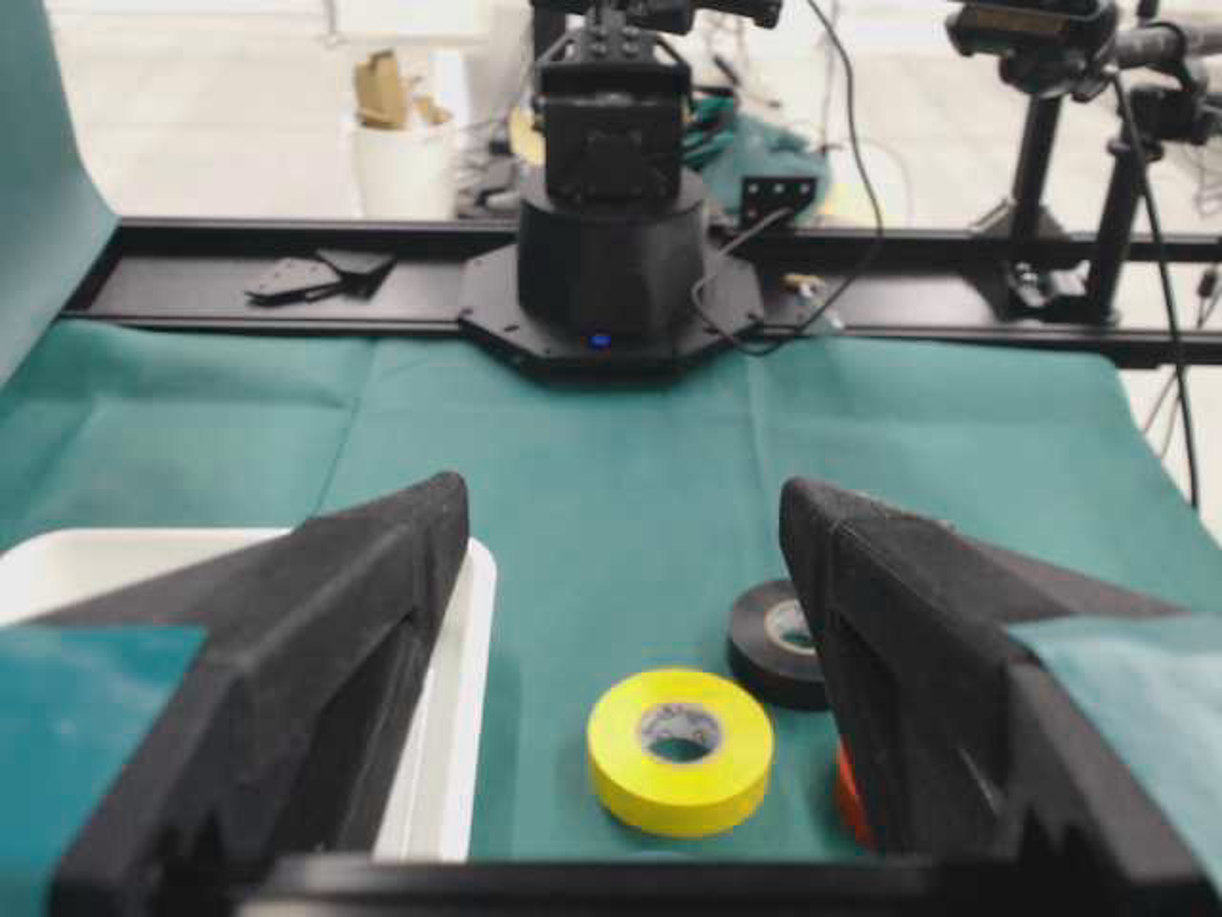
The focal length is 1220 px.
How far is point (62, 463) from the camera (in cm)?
69.0
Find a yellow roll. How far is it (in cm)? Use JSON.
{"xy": [701, 711], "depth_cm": 49.9}
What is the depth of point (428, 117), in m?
2.83
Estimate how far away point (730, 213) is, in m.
1.02
